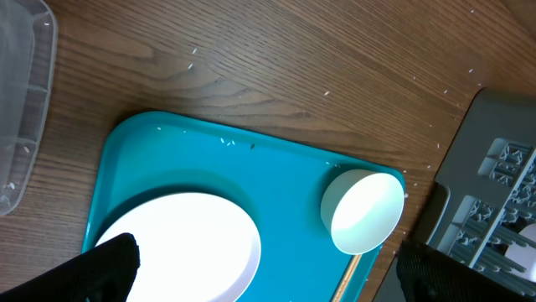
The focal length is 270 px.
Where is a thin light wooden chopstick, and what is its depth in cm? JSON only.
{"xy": [354, 261], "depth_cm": 44.2}
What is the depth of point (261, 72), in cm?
29.1
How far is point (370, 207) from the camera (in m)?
0.398
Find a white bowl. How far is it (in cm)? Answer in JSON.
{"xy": [362, 206], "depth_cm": 39.9}
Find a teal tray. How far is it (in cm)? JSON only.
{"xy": [168, 156], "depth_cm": 27.8}
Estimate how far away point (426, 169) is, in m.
0.445
